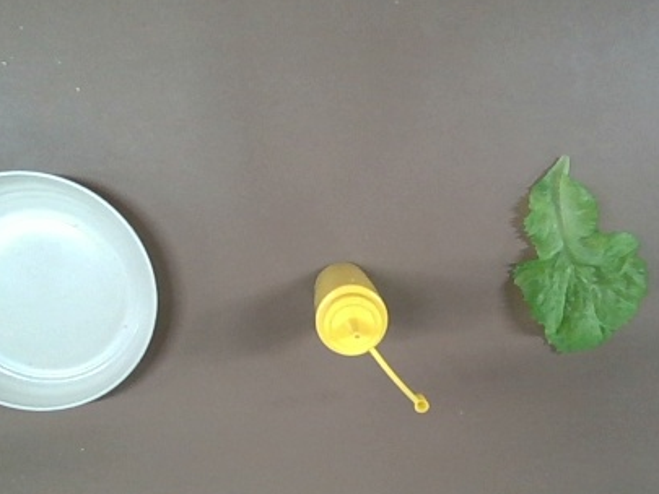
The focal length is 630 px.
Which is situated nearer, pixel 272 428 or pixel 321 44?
pixel 321 44

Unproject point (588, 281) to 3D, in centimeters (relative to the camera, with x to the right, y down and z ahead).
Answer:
(22.8, 3.1, 54.2)

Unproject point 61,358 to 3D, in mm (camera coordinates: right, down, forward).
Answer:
(-229, 96, 543)

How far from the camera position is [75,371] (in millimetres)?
543

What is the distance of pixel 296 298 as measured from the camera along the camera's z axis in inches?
21.65

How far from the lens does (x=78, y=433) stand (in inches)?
22.03

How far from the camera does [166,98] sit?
1.738 feet

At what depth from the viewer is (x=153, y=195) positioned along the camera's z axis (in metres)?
0.54

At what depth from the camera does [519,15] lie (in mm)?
528

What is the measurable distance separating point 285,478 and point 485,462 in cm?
18.8

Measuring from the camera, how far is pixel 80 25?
1.716 ft

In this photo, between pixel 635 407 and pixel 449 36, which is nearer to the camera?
pixel 449 36

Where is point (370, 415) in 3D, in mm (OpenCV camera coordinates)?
(37, 154, 564)

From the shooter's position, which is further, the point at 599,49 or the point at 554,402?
the point at 554,402

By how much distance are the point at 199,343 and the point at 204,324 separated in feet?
0.06

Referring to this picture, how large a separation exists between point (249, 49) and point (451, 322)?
287 mm

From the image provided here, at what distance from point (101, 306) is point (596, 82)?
18.14 inches

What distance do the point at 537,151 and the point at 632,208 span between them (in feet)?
0.33

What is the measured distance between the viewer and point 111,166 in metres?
0.54

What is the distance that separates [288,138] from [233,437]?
0.884ft

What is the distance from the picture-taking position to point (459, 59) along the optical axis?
53.1 centimetres
